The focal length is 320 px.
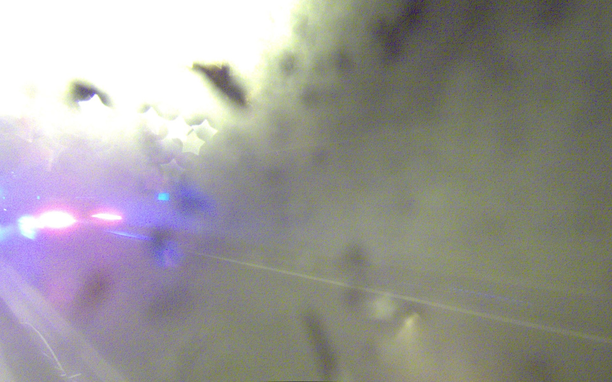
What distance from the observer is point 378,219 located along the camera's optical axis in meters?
6.62

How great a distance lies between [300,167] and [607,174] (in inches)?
224

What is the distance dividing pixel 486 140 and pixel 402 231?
2147 millimetres

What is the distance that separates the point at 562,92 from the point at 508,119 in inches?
28.9

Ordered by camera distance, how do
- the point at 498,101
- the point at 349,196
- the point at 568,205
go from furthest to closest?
the point at 349,196 → the point at 498,101 → the point at 568,205

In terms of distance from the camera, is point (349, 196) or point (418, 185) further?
point (349, 196)

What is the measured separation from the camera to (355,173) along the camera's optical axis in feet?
23.1

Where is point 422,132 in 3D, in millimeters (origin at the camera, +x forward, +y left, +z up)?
(6066, -2305, 1069)

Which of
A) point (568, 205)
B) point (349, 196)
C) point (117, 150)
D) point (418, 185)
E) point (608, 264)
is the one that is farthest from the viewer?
point (117, 150)

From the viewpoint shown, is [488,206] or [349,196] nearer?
[488,206]

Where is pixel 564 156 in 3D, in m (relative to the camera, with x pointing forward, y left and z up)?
(4.69, -3.88, 0.48)

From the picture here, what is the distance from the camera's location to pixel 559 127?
4.72 meters

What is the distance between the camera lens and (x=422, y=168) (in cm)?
609

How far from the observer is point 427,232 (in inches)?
233

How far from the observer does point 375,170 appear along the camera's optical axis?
674cm

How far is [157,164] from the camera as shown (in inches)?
527

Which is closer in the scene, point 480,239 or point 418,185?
point 480,239

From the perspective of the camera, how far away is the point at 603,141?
4.45m

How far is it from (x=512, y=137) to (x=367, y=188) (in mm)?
2744

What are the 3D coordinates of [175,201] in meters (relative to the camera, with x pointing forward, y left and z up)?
(12.46, 4.93, -0.46)

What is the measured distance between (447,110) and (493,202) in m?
1.74

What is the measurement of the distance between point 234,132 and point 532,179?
24.9 ft

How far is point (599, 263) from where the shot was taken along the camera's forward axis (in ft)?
14.3
